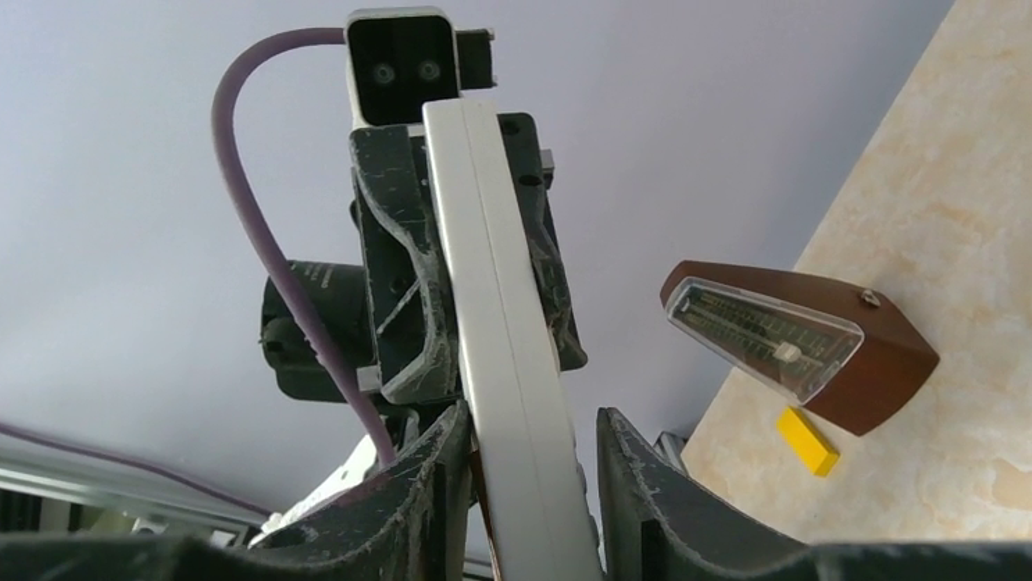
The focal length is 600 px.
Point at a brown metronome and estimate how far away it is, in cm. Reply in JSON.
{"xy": [806, 330], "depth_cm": 44.7}
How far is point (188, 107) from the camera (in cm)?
55.5
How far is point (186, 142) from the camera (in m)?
0.569
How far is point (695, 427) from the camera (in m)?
0.803
